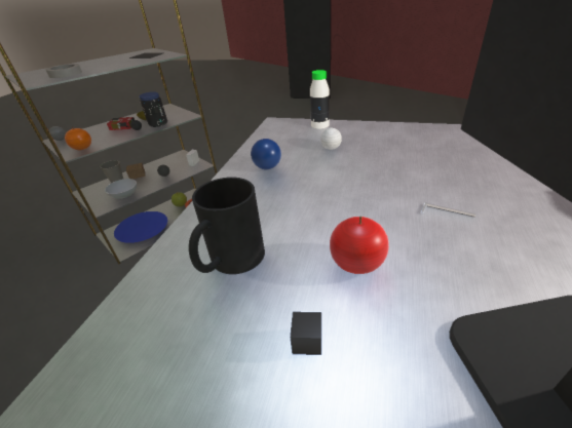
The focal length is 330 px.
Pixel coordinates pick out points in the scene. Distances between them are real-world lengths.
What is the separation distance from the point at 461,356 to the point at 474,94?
26.7 cm

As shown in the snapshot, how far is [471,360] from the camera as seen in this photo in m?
0.282

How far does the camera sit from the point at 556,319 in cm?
30.6

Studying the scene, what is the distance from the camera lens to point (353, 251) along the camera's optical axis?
1.161ft

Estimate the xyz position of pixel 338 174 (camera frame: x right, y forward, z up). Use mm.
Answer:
(94, 589, 70)

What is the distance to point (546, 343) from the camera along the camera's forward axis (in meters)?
0.288

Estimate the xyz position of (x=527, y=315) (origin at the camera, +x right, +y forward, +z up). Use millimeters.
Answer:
(241, 313, -102)

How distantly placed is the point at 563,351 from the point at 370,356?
172mm

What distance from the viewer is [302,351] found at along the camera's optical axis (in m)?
0.309

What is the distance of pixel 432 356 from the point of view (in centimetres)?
29.8

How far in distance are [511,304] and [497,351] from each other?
7.6cm

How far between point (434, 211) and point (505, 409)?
0.930ft

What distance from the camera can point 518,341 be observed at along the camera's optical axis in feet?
0.959

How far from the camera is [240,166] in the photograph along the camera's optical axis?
64.3 centimetres

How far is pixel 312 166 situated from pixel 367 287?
0.307 metres

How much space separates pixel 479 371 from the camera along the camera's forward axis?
274 millimetres

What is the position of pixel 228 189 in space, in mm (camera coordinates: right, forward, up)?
(-73, 416, 31)

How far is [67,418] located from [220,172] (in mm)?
432
